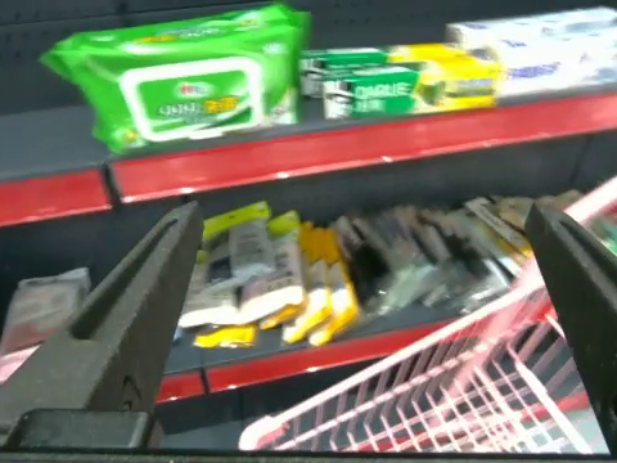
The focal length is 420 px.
**whether point x=54, y=88 is farther from the viewer than point x=316, y=126
Answer in JSON.**
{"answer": true}

**How far from point x=316, y=126 is point x=94, y=205 in millimeters? Answer in JSON.**
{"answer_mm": 231}

**Distance of point x=279, y=322 from the lens in millimeters? Answer in JSON.**
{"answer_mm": 737}

**Which is the closer of the two, point x=435, y=297 or point x=94, y=205? Answer in JSON.**
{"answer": "point x=94, y=205"}

**what depth is point x=393, y=170 at
Measure in millimeters. Answer in JSON.**
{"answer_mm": 843}

**Could you estimate how far point x=455, y=310 is from the camera in millimeters? Answer in JSON.**
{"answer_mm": 735}

